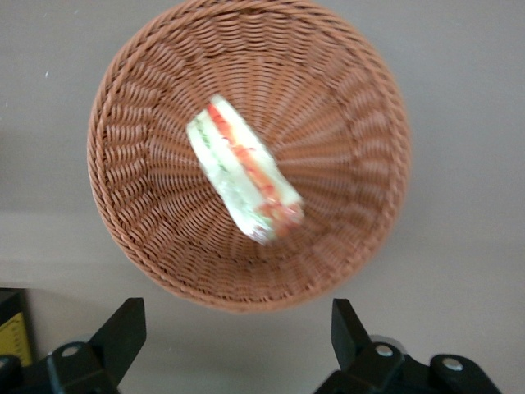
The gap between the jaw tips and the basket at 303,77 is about 9 inches.
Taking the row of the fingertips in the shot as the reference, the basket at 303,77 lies above it.
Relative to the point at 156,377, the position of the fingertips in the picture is higher.
